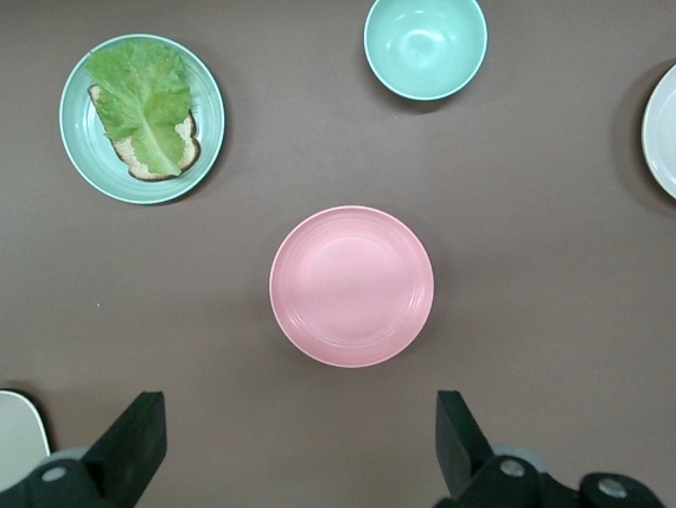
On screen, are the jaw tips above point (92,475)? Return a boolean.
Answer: True
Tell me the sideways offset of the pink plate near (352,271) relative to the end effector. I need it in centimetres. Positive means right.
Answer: 3.7
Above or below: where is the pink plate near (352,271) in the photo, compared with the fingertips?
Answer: Above
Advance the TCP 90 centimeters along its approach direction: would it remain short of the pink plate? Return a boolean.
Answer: False
